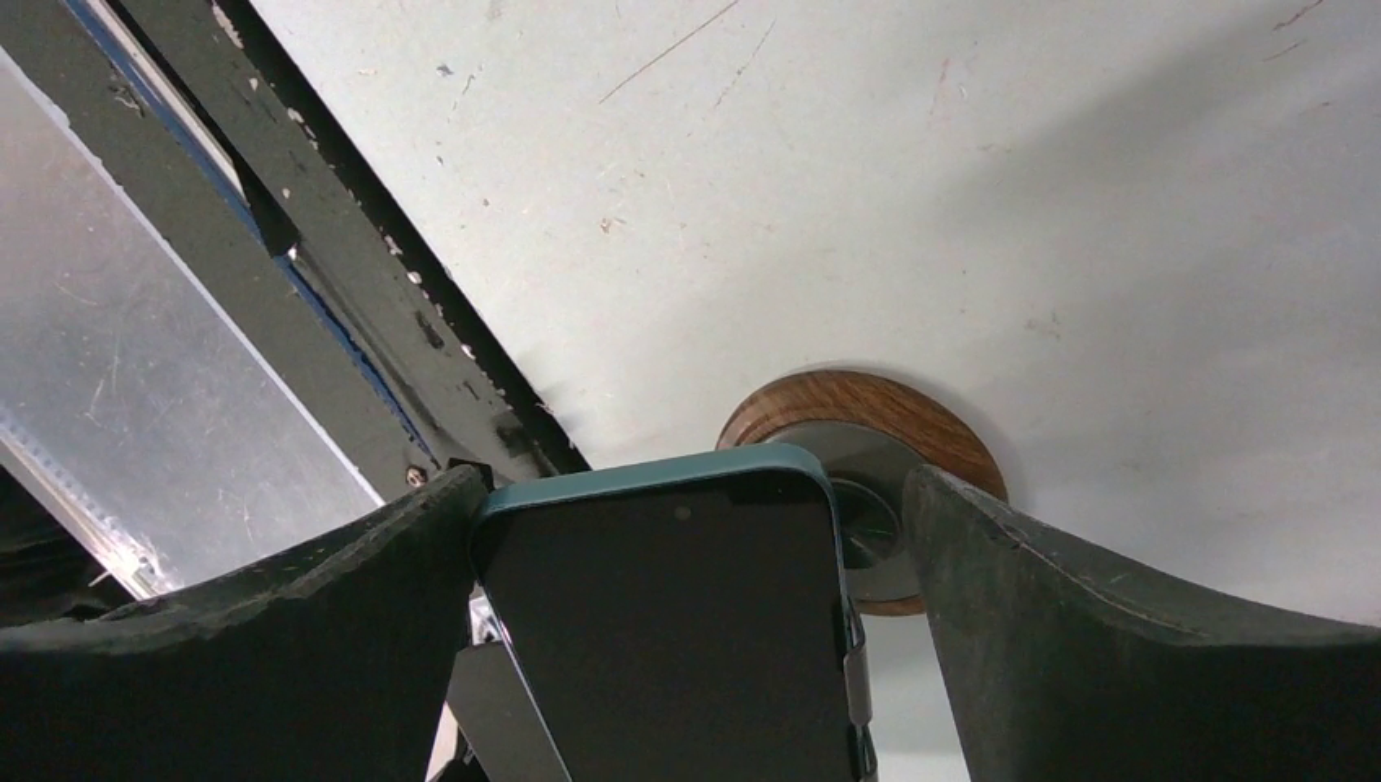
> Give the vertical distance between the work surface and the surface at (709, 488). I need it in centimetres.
8 centimetres
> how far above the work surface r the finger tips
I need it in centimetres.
7 centimetres
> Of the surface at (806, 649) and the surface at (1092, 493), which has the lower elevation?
the surface at (1092, 493)
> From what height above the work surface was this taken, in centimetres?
18 centimetres
